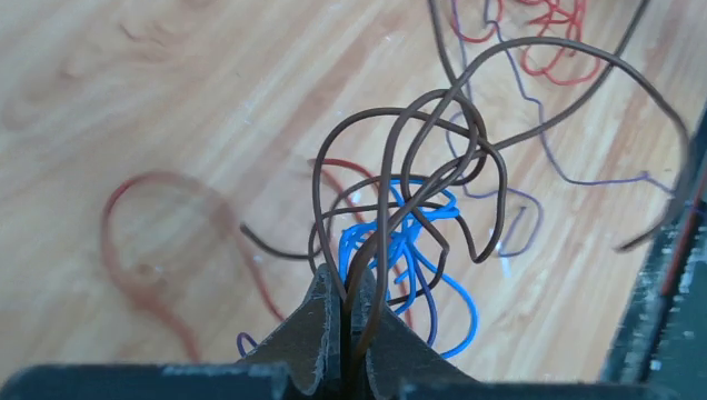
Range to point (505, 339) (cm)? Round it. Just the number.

31

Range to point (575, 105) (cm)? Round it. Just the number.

37

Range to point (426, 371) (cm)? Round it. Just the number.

7

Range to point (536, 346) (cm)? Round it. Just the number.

32

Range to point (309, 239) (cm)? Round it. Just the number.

27

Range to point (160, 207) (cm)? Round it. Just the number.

25

